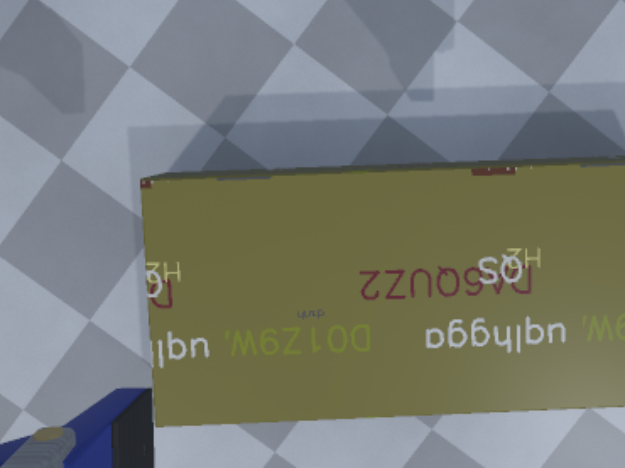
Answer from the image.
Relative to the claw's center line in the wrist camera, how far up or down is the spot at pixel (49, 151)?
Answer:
I'd say 5.8 centimeters up.
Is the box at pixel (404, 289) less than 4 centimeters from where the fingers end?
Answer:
No.
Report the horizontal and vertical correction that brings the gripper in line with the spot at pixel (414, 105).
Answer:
0.2 centimeters to the right and 7.6 centimeters up in the gripper's frame.
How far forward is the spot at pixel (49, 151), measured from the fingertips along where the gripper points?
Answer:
I'd say 12.4 centimeters.
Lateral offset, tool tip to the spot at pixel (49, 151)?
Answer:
That's 14.2 centimeters to the left.
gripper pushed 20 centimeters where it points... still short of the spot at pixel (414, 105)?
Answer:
No.
